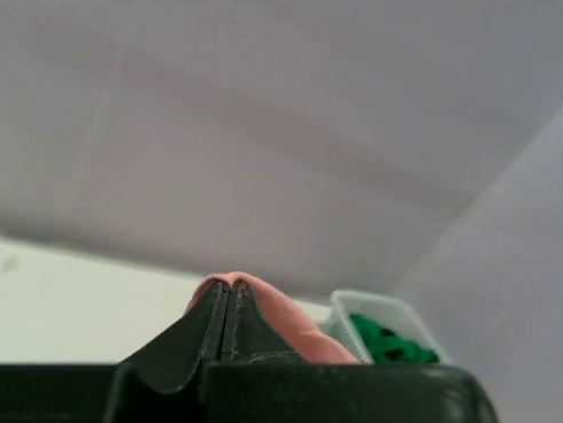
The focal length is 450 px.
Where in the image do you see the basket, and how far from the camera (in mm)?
(385, 339), 937 mm

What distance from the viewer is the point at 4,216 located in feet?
2.421

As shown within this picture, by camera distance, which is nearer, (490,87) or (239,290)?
(239,290)

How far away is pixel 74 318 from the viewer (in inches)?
26.83

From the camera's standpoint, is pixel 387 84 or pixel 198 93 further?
pixel 387 84

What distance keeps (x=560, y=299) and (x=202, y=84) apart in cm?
75.7

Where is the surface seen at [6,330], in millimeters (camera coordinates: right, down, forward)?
(-394, 170, 604)

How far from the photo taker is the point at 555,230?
0.911 meters

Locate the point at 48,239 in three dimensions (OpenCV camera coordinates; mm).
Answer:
(-427, 51, 793)

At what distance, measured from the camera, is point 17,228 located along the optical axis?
76.0 centimetres

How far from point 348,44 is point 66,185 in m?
0.519

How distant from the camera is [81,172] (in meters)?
0.735

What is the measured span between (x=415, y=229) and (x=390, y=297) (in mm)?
171

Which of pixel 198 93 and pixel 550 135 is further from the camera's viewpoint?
pixel 550 135

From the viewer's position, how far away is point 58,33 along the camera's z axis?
0.601 metres

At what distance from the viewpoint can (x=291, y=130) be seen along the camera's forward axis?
811 mm

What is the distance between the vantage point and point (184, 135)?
751 mm

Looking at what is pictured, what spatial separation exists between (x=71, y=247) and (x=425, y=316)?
80.7 centimetres
